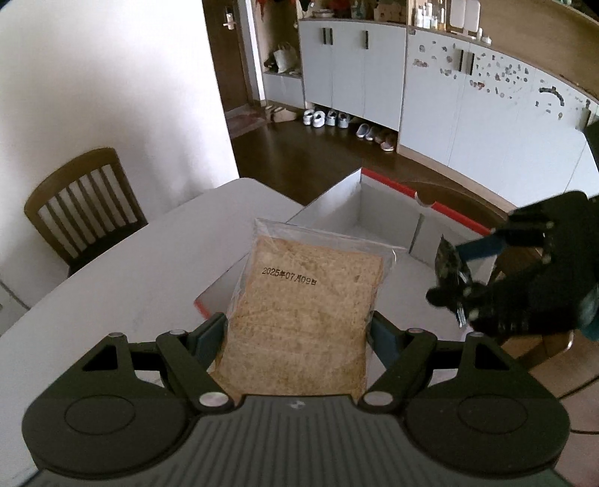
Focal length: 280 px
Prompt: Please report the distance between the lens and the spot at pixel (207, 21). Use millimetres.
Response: 1976 mm.

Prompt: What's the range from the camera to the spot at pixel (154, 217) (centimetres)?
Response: 117.4 cm.

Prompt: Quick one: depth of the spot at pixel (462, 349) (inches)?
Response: 3.0 in.

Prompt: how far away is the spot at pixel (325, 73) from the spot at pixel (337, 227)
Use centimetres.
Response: 195.5 cm.

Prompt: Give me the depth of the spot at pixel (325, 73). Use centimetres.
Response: 185.0 cm.

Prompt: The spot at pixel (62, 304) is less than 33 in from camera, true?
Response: Yes.

